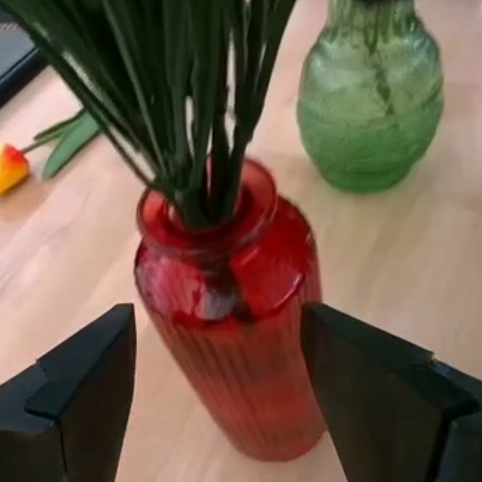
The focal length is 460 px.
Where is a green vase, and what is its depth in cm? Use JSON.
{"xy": [372, 73], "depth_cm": 22.0}
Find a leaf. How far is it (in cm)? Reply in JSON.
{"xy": [83, 130], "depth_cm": 39.7}
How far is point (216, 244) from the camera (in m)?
0.101
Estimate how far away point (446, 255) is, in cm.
23.0
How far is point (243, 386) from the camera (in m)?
0.133
